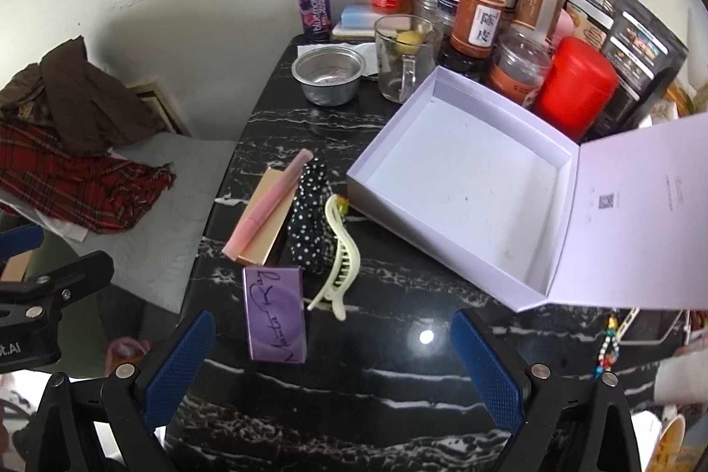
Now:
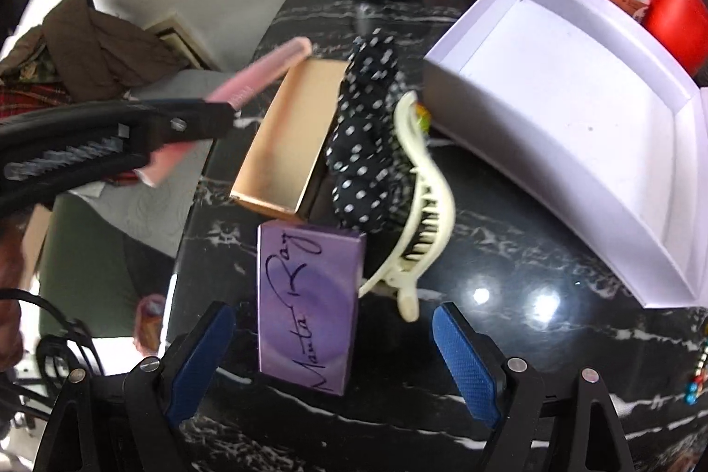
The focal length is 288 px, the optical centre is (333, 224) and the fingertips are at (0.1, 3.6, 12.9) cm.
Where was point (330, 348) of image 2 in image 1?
[292, 331]
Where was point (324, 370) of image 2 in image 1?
[291, 347]
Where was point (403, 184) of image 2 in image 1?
[330, 245]
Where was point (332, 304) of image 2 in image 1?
[290, 306]
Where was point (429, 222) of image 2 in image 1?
[345, 264]
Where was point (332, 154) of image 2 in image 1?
[291, 229]
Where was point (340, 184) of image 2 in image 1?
[295, 245]
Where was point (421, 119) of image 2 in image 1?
[341, 208]
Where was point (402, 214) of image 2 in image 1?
[330, 261]
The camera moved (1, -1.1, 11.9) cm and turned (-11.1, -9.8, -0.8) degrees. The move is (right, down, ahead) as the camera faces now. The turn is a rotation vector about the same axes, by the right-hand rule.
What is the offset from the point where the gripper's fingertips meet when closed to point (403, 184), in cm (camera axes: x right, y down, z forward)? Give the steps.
In image 1: (330, 245)
Lens distortion: too large to triangulate
Depth ≈ 13.8 cm
Right of the camera = (x - centre x) × depth / focal length = (403 - 333) × 13.8 / 288 = 3.4 cm
Down from the camera = (y - centre y) × depth / focal length = (184 - 224) × 13.8 / 288 = -1.9 cm
From the fingertips = (right, down, depth) - fingertips = (3.4, -1.9, 13.8) - (0.1, 3.6, 12.9) = (3.3, -5.5, 0.9) cm
Would the fingertips close on that exact spot? no
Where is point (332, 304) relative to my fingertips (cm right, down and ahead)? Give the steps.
In image 1: (290, 306)
Lens distortion: too large to triangulate
Depth ≈ 12.8 cm
Right of the camera ≈ -0.1 cm
Down from the camera ≈ 3.7 cm
From the fingertips = (right, down, depth) - fingertips = (-0.1, 3.7, 12.8) - (0.1, 3.6, 12.9) = (-0.2, 0.1, -0.1) cm
Would the fingertips close on that exact spot? yes
